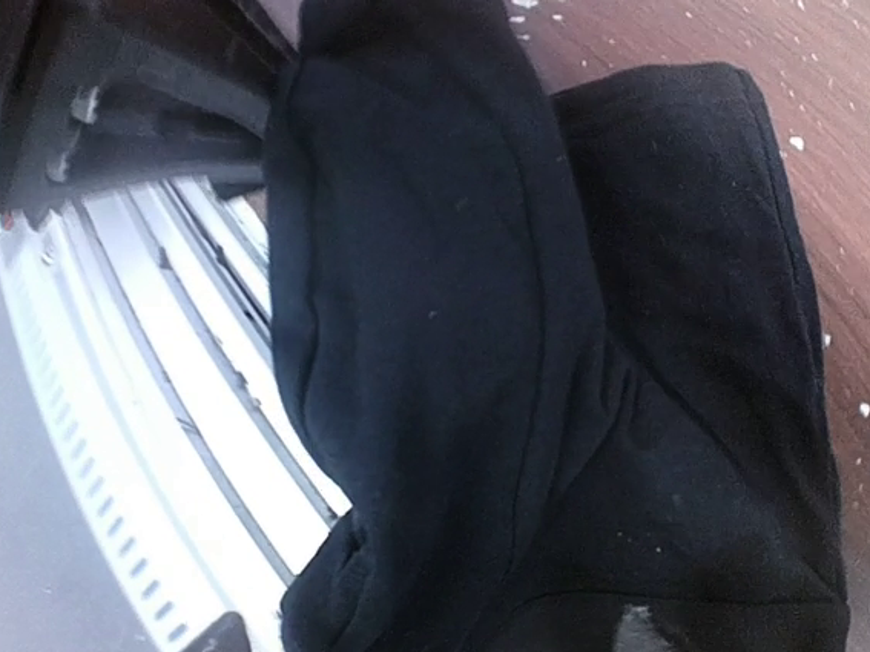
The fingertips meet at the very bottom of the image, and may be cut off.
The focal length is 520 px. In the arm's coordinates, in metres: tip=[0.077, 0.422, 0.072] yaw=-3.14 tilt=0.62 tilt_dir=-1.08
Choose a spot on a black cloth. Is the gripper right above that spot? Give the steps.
Black cloth: pixel (600, 229)
Going straight down, the gripper lands at: (496, 570)
Gap right in the picture ≈ 0.036 m
Gap up in the picture ≈ 0.099 m
Picture right, in the arm's axes = (cos(yaw), sin(yaw)) = (cos(-3.14), sin(-3.14)) = (-1.000, -0.002)
Picture up, in the arm's axes = (-sin(yaw), cos(yaw)) = (0.002, -1.000)
Move = gap right · picture right + gap up · picture up = 0.036 · (-1.000, -0.002) + 0.099 · (0.002, -1.000) = (-0.036, -0.099) m
New position = tip + move = (0.077, 0.422) + (-0.036, -0.099) = (0.041, 0.323) m
Distance to move = √((-0.036)² + (-0.099)²) = 0.105 m
Lined up (within 0.02 m)? 0.105 ≥ 0.02, so no
